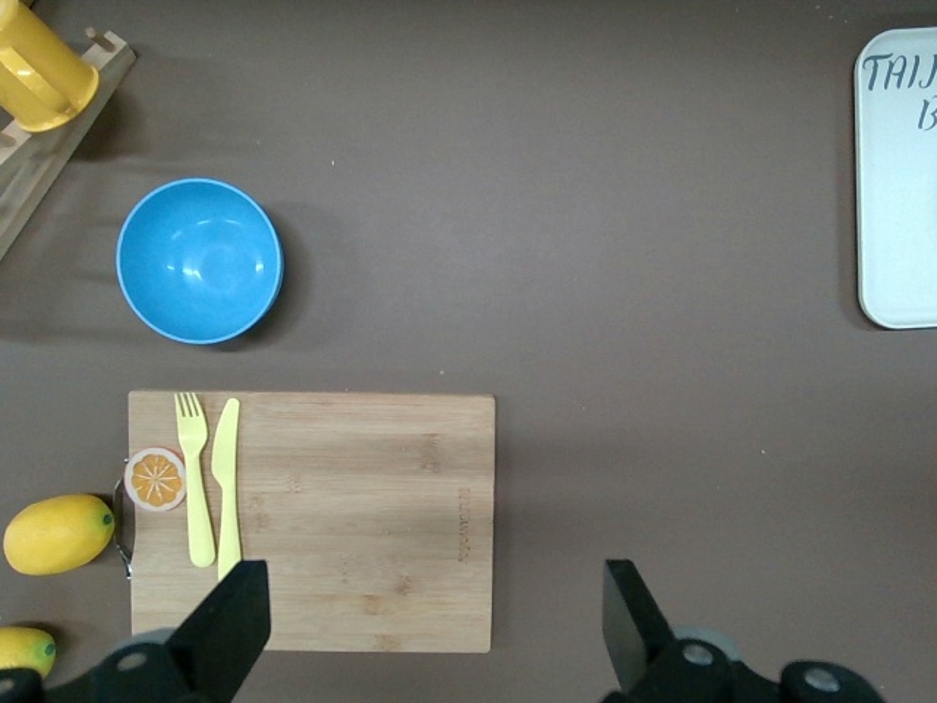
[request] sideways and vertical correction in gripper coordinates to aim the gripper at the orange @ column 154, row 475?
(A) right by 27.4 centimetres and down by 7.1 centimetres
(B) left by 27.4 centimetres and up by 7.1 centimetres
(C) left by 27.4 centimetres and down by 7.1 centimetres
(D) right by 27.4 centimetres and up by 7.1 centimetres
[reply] C
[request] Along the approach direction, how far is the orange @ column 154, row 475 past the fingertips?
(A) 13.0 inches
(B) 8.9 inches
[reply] A
